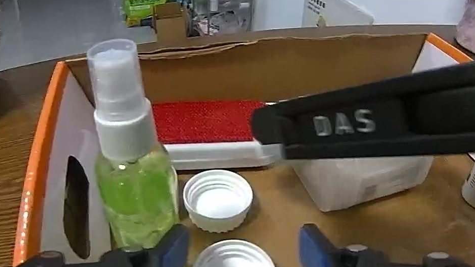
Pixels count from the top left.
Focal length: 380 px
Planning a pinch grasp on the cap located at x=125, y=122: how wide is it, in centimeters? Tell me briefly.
The real-world width of the cap located at x=125, y=122 is close to 1.8cm.
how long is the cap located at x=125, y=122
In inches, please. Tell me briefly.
At its longest, the cap located at x=125, y=122 measures roughly 1.7in.
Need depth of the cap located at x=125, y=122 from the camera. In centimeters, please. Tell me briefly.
The cap located at x=125, y=122 appears at a camera distance of 12.5cm.
